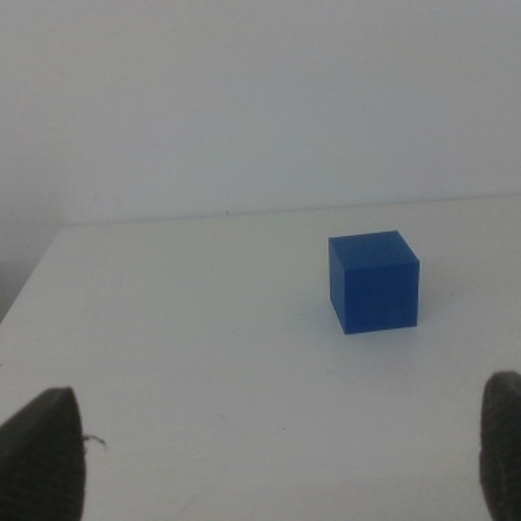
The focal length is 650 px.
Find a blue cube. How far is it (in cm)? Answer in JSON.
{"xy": [374, 259], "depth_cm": 42.8}
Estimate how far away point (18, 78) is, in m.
0.595
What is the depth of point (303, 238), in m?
0.596
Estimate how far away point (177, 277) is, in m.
0.547
